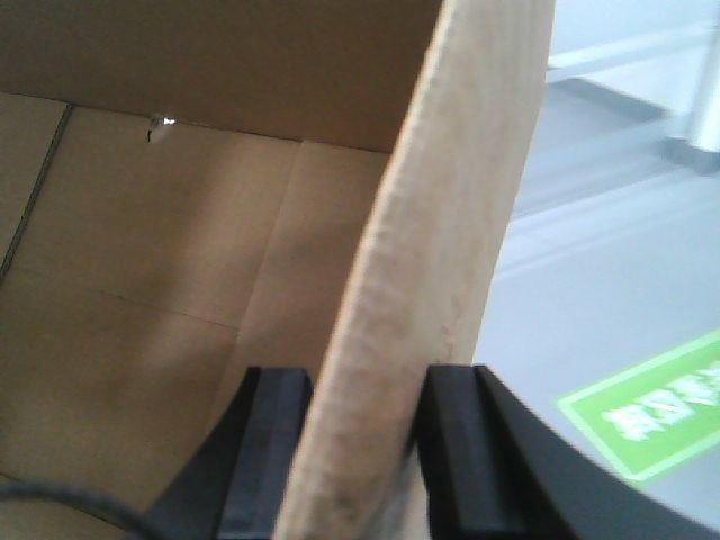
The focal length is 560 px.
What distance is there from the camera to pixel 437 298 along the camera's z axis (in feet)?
0.36

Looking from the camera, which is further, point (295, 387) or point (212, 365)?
point (212, 365)

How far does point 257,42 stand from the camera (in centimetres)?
26.5

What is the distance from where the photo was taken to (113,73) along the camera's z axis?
331mm

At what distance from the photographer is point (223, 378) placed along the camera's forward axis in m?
0.33

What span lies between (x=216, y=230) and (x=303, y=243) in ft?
0.20

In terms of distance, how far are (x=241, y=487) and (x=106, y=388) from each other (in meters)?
0.30

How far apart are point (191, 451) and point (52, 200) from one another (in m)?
0.20

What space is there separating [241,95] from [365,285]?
258 millimetres

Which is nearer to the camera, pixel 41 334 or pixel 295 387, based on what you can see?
pixel 295 387

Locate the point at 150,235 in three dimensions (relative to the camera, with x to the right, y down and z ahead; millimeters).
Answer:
(-139, -10, 371)

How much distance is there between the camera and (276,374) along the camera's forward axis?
0.341 feet

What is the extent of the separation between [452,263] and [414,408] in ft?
0.12

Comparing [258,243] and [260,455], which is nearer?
[260,455]

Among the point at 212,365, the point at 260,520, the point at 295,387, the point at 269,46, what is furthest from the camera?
the point at 212,365

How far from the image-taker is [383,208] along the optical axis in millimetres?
84

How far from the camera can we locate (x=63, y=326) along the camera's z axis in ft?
1.19

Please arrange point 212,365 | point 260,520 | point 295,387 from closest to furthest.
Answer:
point 260,520 < point 295,387 < point 212,365

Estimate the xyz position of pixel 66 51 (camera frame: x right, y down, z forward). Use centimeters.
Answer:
(-16.6, -11.4, 32.0)

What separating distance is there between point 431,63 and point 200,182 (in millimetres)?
307

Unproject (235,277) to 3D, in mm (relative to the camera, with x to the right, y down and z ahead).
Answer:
(-78, 16, 351)

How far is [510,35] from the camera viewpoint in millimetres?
130

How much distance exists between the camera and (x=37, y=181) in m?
0.40
